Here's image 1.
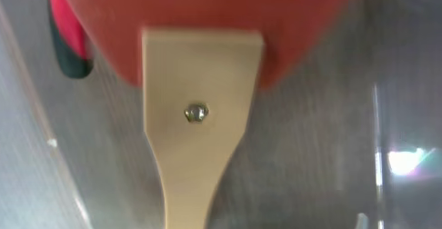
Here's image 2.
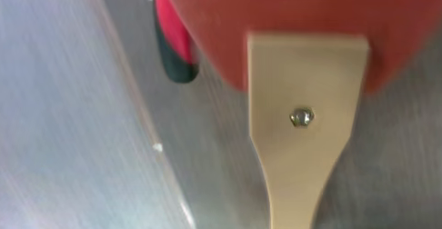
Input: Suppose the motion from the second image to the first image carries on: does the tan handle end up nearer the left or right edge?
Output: Left.
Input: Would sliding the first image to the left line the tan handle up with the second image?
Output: No.
